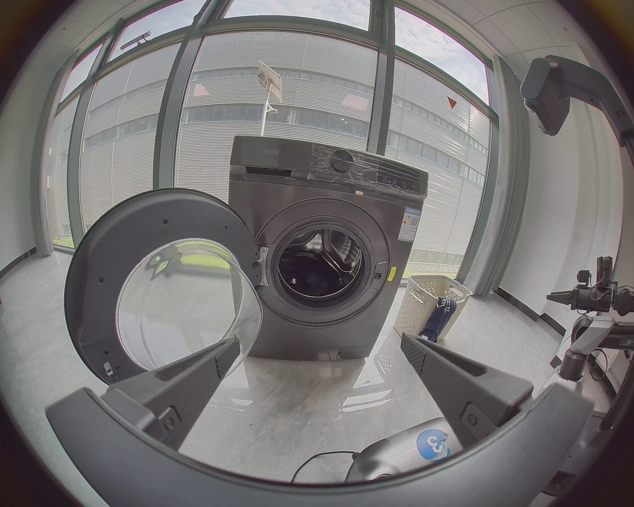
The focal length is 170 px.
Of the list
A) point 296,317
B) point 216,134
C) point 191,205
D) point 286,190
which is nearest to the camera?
point 191,205

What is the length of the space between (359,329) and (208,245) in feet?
2.019

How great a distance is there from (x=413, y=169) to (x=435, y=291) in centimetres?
90.9

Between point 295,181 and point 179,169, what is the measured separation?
1188 mm

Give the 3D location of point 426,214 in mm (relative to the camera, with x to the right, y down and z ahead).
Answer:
(978, -347, 1355)

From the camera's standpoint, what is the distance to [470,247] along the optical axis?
5.123 feet

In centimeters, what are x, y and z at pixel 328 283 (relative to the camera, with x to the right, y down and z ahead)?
(5.0, 12.7, 71.2)

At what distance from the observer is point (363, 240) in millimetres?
519

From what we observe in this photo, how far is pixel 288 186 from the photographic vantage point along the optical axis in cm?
42.9

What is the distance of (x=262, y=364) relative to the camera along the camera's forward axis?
2.113 feet

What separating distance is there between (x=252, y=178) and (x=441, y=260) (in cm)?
196.0

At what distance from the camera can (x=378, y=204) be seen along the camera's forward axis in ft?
1.545

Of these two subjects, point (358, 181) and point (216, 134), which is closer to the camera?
point (358, 181)

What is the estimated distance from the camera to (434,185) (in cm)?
126.0

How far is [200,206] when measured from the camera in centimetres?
25.9

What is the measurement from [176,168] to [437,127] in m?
2.110

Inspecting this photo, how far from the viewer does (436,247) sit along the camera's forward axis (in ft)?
5.008

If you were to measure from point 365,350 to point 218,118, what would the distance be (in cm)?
167.4

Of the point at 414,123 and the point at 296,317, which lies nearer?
the point at 296,317

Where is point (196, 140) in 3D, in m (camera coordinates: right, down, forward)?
(-0.855, -0.807, 0.923)

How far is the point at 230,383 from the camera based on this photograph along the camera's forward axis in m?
0.526

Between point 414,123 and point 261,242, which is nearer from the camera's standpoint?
point 261,242

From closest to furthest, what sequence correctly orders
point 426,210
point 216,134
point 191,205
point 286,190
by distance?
1. point 191,205
2. point 286,190
3. point 216,134
4. point 426,210
